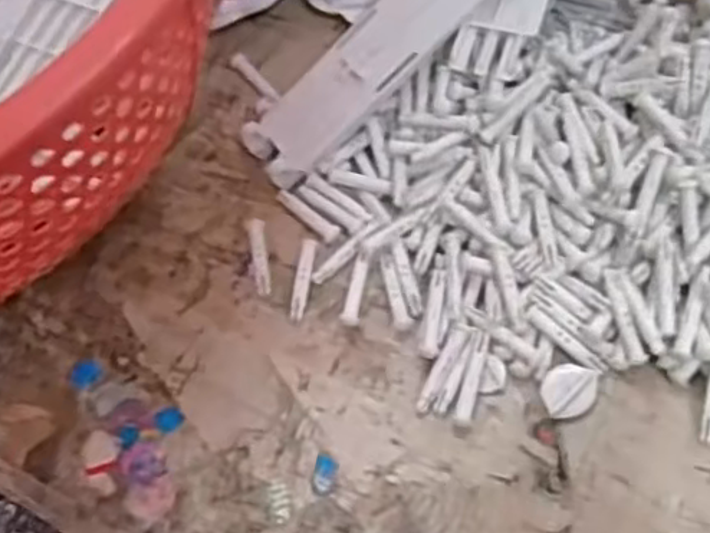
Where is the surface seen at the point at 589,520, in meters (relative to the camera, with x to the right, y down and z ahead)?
(0.087, 0.093, 0.324)

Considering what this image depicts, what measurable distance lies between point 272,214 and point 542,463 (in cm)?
17.3

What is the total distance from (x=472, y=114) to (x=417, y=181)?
0.131 ft

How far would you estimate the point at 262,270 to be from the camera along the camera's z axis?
40.2 centimetres

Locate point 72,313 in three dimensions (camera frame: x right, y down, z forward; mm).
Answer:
(-126, 21, 408)

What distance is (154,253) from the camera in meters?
0.421

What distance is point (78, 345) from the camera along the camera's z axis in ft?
1.305

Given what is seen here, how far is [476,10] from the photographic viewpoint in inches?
16.12

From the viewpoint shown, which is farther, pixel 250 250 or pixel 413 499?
pixel 250 250

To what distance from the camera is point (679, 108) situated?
373 mm

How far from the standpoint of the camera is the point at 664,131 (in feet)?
1.178

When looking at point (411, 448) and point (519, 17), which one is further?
point (519, 17)

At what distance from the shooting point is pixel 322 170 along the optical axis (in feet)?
1.376

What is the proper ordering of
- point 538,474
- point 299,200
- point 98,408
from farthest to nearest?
1. point 299,200
2. point 98,408
3. point 538,474

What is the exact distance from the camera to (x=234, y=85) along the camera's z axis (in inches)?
18.62

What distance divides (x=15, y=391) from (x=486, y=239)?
21.0 cm

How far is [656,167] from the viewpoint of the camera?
1.179 feet

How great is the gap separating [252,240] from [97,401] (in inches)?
3.75

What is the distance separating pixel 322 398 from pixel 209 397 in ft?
0.156

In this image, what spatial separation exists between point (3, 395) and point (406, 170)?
0.200m

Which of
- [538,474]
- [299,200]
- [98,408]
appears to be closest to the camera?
[538,474]

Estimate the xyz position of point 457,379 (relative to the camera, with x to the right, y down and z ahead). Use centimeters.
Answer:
(4.1, 4.6, 35.6)

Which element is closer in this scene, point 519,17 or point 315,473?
point 315,473
